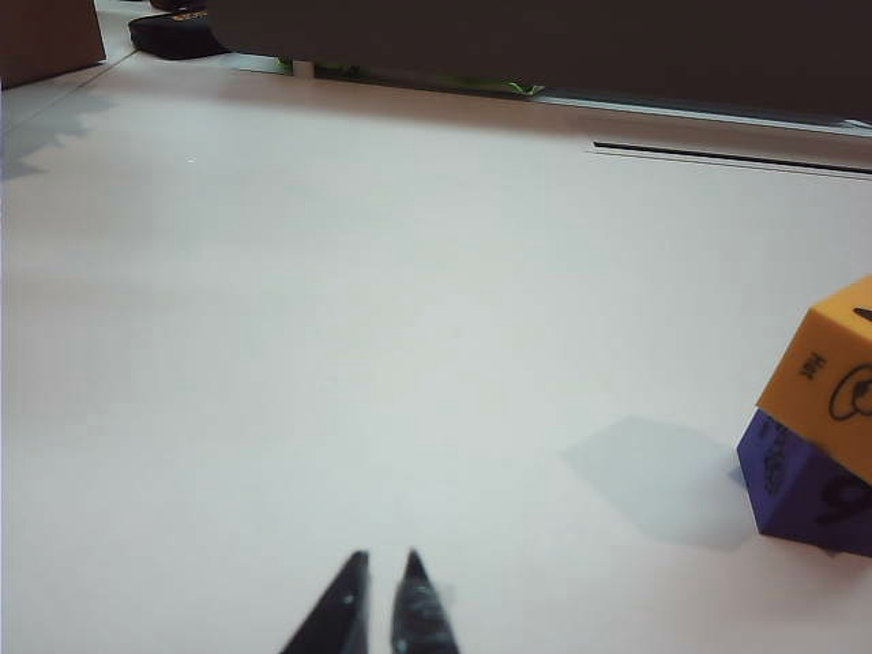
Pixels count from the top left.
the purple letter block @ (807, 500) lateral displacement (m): right 0.152
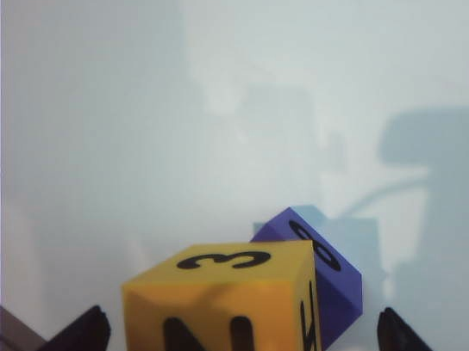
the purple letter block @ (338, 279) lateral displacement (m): right 0.032
